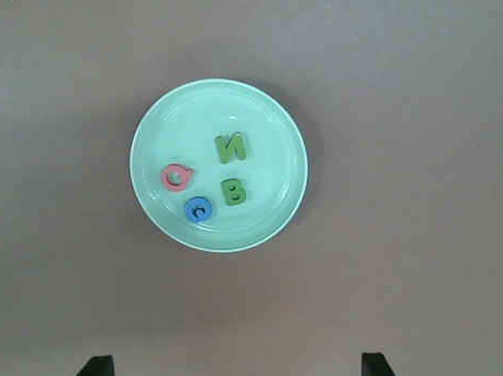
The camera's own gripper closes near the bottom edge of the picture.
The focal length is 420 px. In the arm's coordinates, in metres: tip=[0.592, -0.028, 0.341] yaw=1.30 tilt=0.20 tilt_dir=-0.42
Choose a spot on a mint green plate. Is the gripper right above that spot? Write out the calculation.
Mint green plate: at (264, 169)
Where the gripper would land: (262, 171)
Gap right in the picture ≈ 0.004 m
Gap up in the picture ≈ 0.002 m
Picture right, in the arm's axes = (cos(yaw), sin(yaw)) = (cos(1.30), sin(1.30)) = (0.267, 0.964)
Picture up, in the arm's axes = (-sin(yaw), cos(yaw)) = (-0.964, 0.267)
Move = gap right · picture right + gap up · picture up = 0.004 · (0.267, 0.964) + 0.002 · (-0.964, 0.267) = (-0.001, 0.004) m
Goal = tip + move = (0.592, -0.028) + (-0.001, 0.004) = (0.591, -0.024) m
Length of the move = √((-0.001)² + 0.004²) = 0.004 m
Lined up (within 0.02 m)? 0.004 < 0.02, so yes
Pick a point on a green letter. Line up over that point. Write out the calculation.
Green letter: at (235, 145)
Where the gripper would land: (262, 171)
Gap right in the picture ≈ -0.029 m
Gap up in the picture ≈ 0.030 m
Picture right, in the arm's axes = (cos(yaw), sin(yaw)) = (cos(1.30), sin(1.30)) = (0.267, 0.964)
Picture up, in the arm's axes = (-sin(yaw), cos(yaw)) = (-0.964, 0.267)
Move = gap right · picture right + gap up · picture up = -0.029 · (0.267, 0.964) + 0.030 · (-0.964, 0.267) = (-0.037, -0.020) m
Goal = tip + move = (0.592, -0.028) + (-0.037, -0.020) = (0.555, -0.048) m
Length of the move = √((-0.037)² + (-0.020)²) = 0.042 m
Lined up before moving (within 0.02 m)? 0.042 ≥ 0.02, so no
